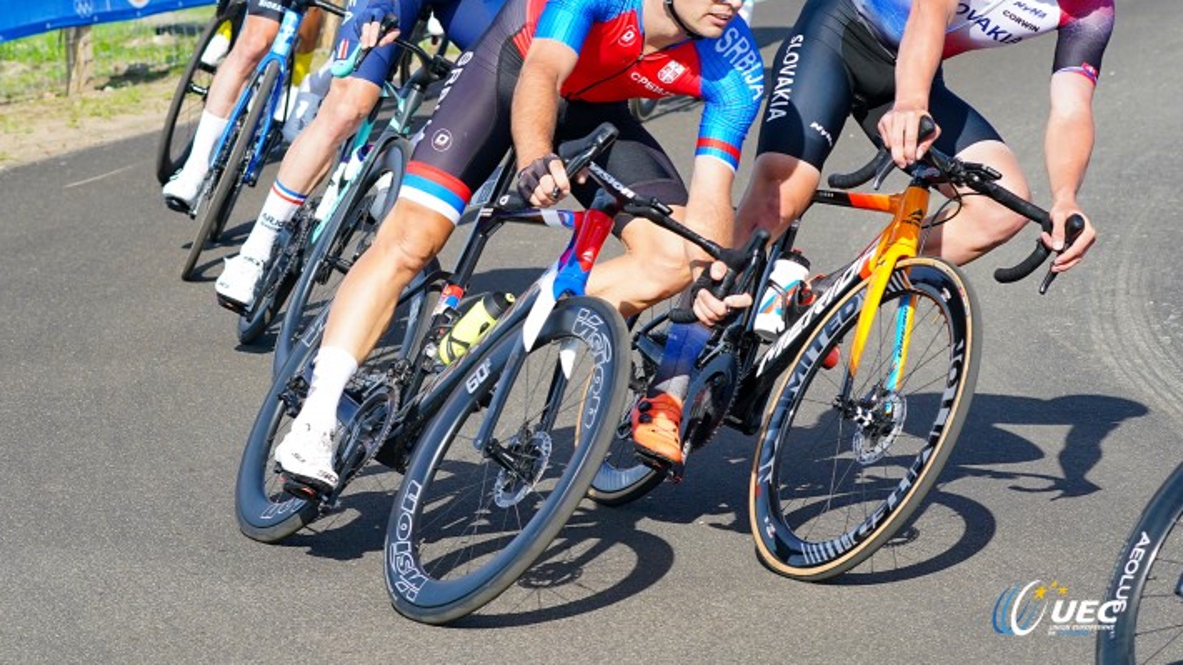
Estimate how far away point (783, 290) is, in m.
10.945
